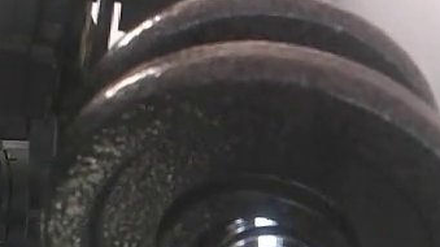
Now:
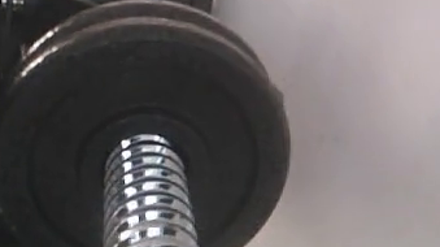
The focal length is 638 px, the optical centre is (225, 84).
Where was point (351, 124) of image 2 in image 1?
out of view
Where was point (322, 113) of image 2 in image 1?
out of view
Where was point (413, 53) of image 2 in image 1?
out of view
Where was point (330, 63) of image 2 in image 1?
out of view
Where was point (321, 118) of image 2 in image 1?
out of view
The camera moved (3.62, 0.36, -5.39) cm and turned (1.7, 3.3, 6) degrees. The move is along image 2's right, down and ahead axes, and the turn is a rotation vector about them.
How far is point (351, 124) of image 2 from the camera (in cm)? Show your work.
In image 1: out of view, so can't triangulate
Estimated depth ≈ 27.9 cm
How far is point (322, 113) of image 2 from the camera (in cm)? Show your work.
In image 1: out of view, so can't triangulate
Estimated depth ≈ 29.6 cm
